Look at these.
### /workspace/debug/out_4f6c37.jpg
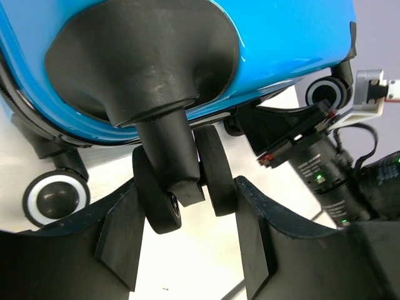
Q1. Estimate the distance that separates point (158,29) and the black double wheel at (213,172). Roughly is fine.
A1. About 7 cm.

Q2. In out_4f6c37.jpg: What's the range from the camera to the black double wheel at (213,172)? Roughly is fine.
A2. About 12 cm.

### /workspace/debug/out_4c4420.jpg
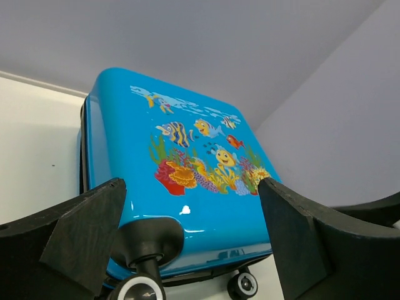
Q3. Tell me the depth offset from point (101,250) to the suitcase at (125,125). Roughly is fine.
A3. About 26 cm.

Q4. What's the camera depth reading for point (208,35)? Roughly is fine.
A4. About 71 cm.

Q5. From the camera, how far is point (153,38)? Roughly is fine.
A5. About 67 cm.

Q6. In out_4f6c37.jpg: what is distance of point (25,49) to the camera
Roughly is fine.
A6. About 11 cm.

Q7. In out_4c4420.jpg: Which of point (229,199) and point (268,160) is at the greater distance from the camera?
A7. Point (268,160).

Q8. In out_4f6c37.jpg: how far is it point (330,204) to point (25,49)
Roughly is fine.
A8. About 31 cm.

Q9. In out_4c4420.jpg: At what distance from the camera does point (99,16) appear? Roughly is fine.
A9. About 59 cm.

